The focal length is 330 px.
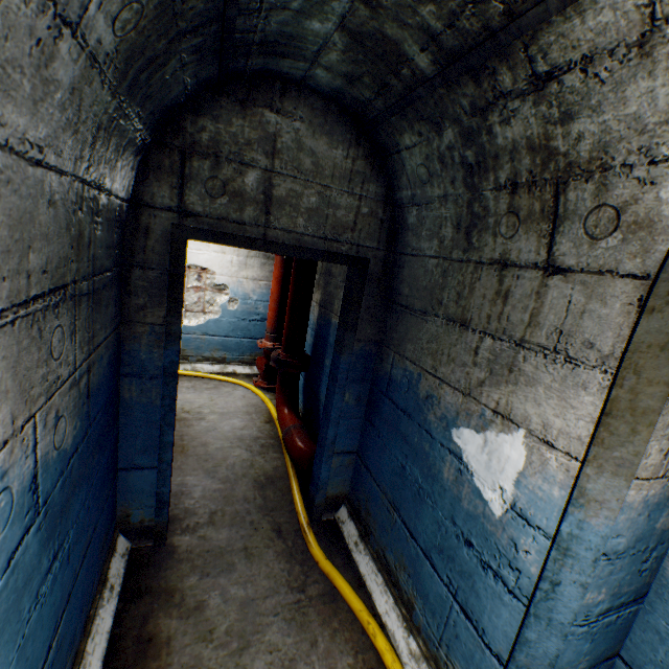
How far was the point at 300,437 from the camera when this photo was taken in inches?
130

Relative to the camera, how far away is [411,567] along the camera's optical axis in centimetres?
202

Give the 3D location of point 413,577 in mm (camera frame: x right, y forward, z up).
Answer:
(470, 1994, -1449)

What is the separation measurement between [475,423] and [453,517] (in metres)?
0.53

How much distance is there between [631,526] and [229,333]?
5160 millimetres

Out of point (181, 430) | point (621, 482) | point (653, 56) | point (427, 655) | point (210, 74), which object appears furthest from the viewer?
point (181, 430)

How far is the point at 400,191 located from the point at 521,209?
37.2 inches

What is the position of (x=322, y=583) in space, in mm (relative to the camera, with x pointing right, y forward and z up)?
(-82, 2295, -1710)

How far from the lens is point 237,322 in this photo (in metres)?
5.49

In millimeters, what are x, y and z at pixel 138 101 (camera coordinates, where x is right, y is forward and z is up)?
(-783, 1337, 930)

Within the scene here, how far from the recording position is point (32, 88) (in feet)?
2.35

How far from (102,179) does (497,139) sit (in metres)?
1.59

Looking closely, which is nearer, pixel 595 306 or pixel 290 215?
pixel 595 306

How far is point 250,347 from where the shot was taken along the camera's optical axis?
5.68 meters

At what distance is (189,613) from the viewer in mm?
1980

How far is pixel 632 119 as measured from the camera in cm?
98

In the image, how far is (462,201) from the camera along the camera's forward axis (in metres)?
1.71

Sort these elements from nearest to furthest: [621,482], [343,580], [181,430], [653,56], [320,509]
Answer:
[653,56]
[621,482]
[343,580]
[320,509]
[181,430]

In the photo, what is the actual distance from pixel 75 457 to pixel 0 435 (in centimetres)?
64

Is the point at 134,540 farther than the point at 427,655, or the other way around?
the point at 134,540

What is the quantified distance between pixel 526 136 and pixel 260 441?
3592 mm

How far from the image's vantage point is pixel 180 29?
1.18 metres

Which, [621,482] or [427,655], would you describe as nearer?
[621,482]
